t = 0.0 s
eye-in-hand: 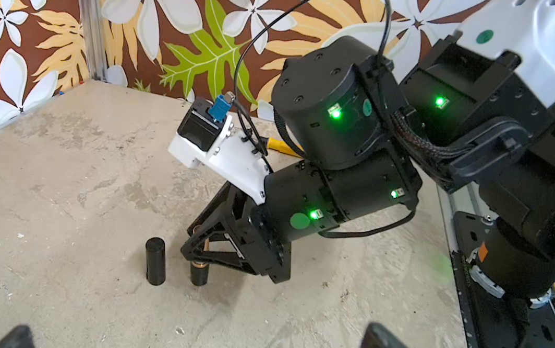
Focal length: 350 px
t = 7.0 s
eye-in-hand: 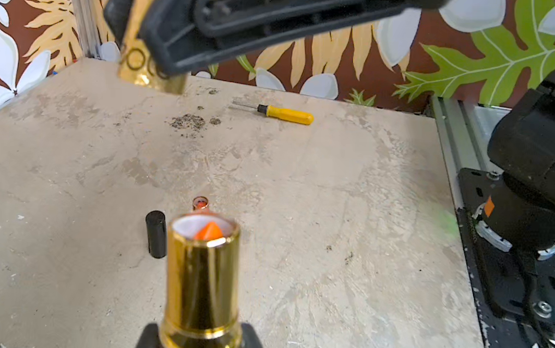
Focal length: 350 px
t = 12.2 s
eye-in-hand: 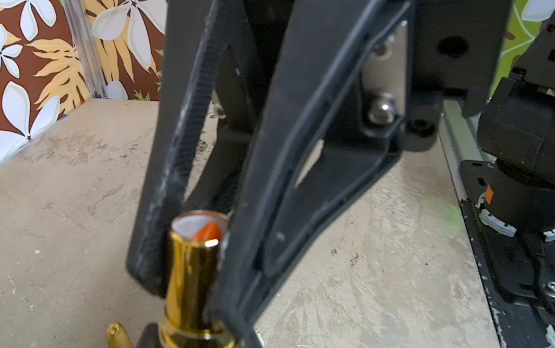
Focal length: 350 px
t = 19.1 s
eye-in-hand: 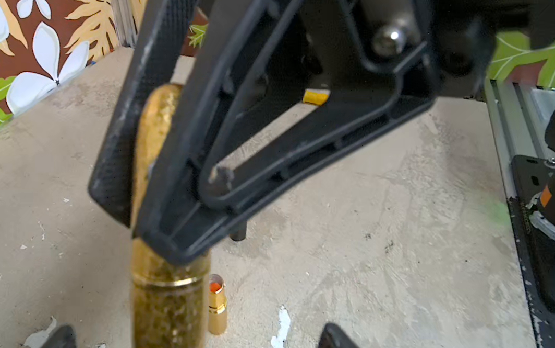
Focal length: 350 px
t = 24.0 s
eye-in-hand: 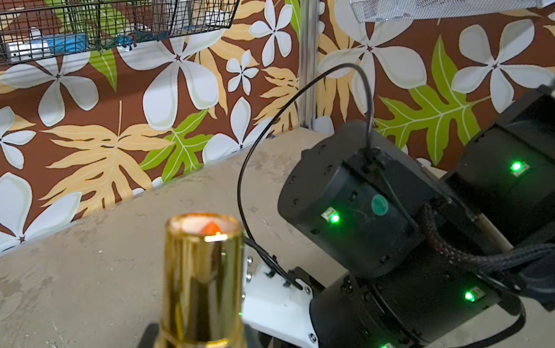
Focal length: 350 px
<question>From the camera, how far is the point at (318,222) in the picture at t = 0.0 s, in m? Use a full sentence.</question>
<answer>The distance from the camera to the point at (318,222) in the picture at t = 0.0 s comes out to 0.298 m.</answer>
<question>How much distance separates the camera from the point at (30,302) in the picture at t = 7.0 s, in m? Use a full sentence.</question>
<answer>The picture puts the point at (30,302) in the picture at t = 7.0 s at a depth of 0.300 m.</answer>
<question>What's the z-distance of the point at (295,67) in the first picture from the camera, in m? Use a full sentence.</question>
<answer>From where the picture was taken, the point at (295,67) in the first picture is about 0.258 m away.</answer>
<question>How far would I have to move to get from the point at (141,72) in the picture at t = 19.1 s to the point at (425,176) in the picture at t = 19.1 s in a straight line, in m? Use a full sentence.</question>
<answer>The point at (425,176) in the picture at t = 19.1 s lies at a distance from the point at (141,72) in the picture at t = 19.1 s of about 0.451 m.</answer>
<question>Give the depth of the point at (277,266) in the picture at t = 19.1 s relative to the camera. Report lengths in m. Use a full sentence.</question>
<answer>In camera coordinates, the point at (277,266) in the picture at t = 19.1 s has a depth of 0.367 m.</answer>
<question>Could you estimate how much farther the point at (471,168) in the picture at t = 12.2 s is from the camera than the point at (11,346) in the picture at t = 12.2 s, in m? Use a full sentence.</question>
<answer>The additional distance from the camera to the point at (471,168) in the picture at t = 12.2 s, beyond the point at (11,346) in the picture at t = 12.2 s, is 0.205 m.</answer>
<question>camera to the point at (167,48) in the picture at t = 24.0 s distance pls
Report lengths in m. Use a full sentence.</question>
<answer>The camera is separated from the point at (167,48) in the picture at t = 24.0 s by 0.631 m.</answer>
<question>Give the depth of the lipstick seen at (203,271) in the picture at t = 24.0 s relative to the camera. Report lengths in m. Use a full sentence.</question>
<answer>The estimated depth of the lipstick seen at (203,271) in the picture at t = 24.0 s from the camera is 0.064 m.</answer>
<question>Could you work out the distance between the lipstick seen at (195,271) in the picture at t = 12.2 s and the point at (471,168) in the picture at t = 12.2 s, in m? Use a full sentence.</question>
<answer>The direct distance between the lipstick seen at (195,271) in the picture at t = 12.2 s and the point at (471,168) in the picture at t = 12.2 s works out to 0.508 m.</answer>
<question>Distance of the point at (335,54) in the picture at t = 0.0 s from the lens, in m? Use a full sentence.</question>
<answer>The distance from the camera to the point at (335,54) in the picture at t = 0.0 s comes out to 0.243 m.</answer>
